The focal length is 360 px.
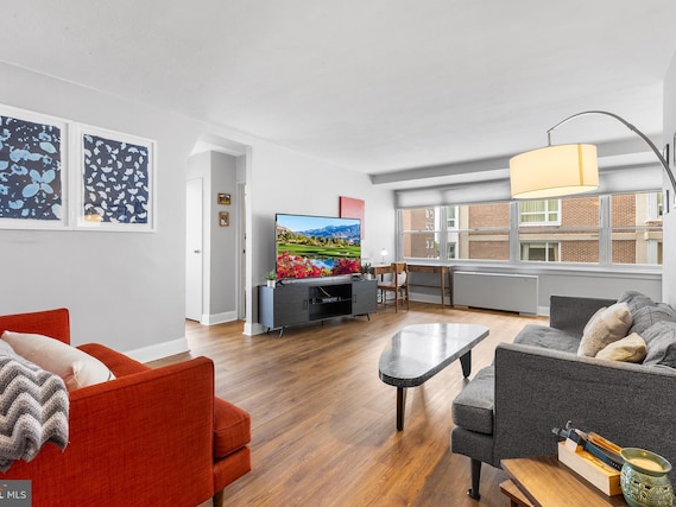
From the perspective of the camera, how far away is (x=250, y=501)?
1575mm

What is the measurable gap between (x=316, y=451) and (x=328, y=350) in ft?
6.01

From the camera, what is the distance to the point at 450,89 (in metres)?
3.02

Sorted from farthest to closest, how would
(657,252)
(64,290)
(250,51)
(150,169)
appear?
1. (657,252)
2. (150,169)
3. (64,290)
4. (250,51)

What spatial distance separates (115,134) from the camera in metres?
3.11

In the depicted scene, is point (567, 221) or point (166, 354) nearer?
point (166, 354)

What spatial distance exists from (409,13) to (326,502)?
2.50 meters

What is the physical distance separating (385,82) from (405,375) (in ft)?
7.28

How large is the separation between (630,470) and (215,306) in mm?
4789

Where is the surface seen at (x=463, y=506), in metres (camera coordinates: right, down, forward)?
(0.54, 1.10, 1.57)

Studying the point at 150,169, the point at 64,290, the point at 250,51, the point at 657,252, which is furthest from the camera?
the point at 657,252

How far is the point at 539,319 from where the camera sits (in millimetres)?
5460

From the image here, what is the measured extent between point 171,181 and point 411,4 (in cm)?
269

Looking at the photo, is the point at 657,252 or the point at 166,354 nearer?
the point at 166,354

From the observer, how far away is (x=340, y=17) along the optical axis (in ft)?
6.63

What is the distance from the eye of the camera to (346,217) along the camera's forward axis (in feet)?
19.0

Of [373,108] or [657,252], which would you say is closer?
[373,108]

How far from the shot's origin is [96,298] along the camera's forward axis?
3.00 metres

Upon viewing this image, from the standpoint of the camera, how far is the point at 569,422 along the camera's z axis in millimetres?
1245

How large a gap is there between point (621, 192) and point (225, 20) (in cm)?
582

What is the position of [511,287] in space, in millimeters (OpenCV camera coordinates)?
(2798, 555, 5872)

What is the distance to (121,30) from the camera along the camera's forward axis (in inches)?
83.6

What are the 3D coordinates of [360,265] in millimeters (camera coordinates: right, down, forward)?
(349, 185, 5667)
